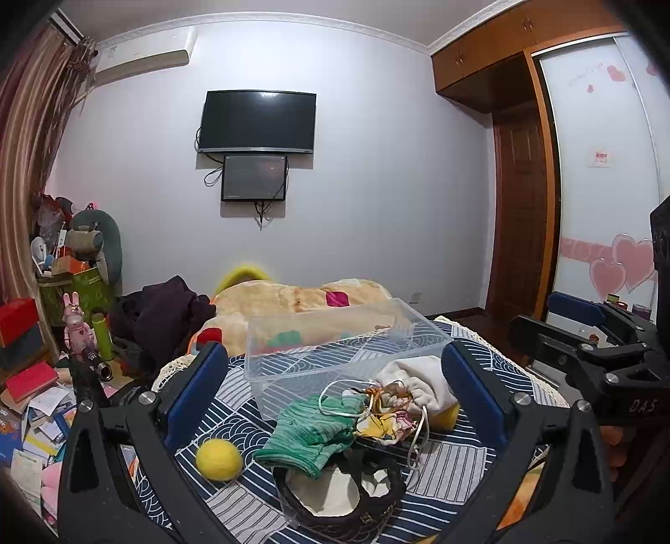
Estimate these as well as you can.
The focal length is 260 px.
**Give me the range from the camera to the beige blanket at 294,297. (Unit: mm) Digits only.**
887

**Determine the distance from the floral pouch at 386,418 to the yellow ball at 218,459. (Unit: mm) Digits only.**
164

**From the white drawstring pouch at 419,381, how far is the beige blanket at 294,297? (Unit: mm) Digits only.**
696

